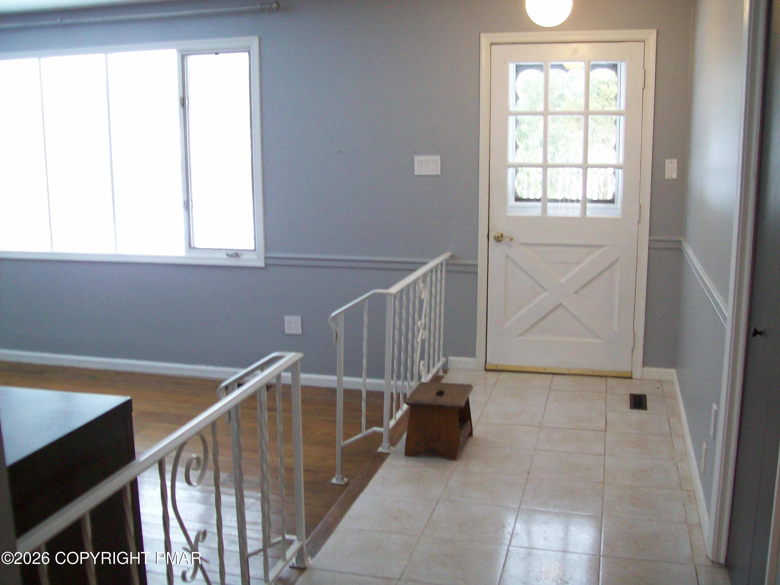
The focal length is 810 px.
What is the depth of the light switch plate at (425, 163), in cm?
510.6
